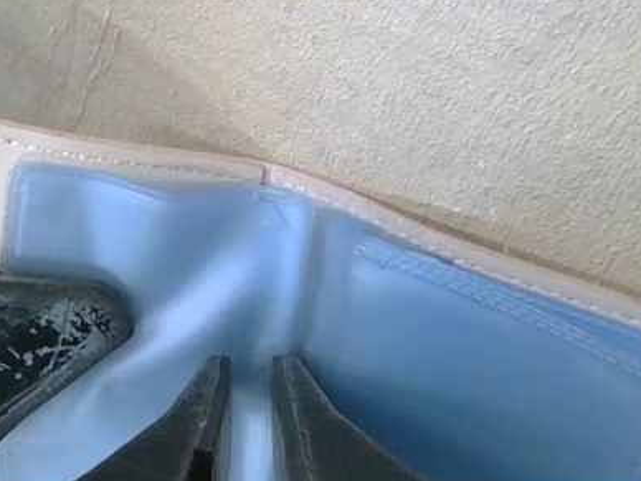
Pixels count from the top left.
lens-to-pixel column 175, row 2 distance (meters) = 0.14
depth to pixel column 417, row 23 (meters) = 0.12
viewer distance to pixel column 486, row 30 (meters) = 0.12
